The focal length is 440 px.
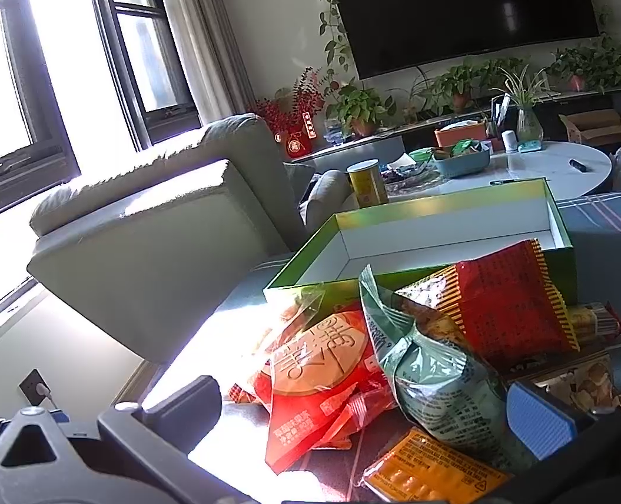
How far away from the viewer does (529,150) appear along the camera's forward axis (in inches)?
45.48

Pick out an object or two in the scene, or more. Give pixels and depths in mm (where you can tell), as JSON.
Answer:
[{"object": "red round-label packet", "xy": [319, 374], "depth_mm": 252}, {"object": "red-and-yellow packet", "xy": [508, 303], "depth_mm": 246}, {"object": "pale green bag", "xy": [437, 380], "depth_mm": 161}, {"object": "open green box", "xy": [437, 239], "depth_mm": 513}, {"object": "white coffee table", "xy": [537, 168]}, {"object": "orange packet", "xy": [431, 468], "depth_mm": 192}]

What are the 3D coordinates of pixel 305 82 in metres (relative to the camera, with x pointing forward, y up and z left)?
(2.485, 1.014, 0.047)

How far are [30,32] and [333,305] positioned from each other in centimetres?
162.3

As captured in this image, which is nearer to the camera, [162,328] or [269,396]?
[269,396]

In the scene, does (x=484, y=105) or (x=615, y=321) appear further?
(x=484, y=105)

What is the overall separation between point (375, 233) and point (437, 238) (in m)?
0.08

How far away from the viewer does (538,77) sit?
2209mm

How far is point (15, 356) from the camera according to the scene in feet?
3.15

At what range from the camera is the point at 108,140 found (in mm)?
1730

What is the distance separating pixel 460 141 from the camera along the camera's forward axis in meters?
1.26

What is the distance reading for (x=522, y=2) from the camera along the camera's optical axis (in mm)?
2055

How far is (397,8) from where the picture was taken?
2231 mm

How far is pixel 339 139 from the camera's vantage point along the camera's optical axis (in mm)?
2510

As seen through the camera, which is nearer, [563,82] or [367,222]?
[367,222]

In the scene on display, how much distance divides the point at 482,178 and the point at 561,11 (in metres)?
1.91

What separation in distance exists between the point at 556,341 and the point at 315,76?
8.191ft

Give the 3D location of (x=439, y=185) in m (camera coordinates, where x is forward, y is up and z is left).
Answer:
(1.102, 0.177, -0.334)
